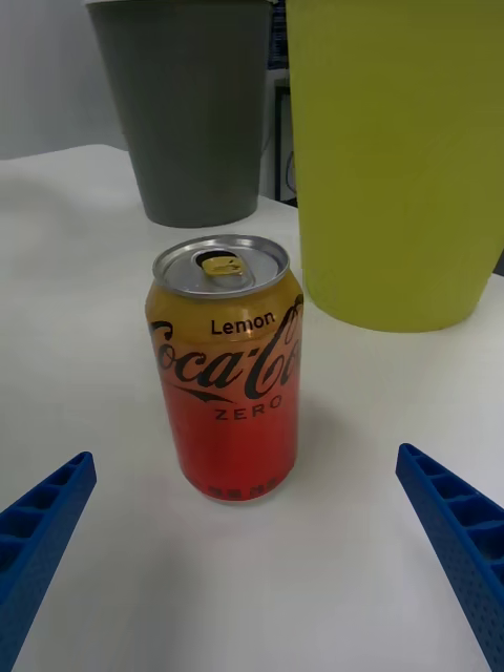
Does the can measure less than 0.1 m from side to side? Write 1 for yes and 0 for no.
1
What is the distance between the camera and the green bin? (in meters) Use a full sentence.
The distance between the camera and the green bin comes out to 0.252 m.
The can — real length? (in meters) Use a full sentence.
The maximum extent of the can is roughly 0.134 m.
Distance between the can at (x=225, y=368) and the green bin at (x=399, y=158) please
(in meters) Use a full sentence.
The distance from the can to the green bin is 0.184 m.
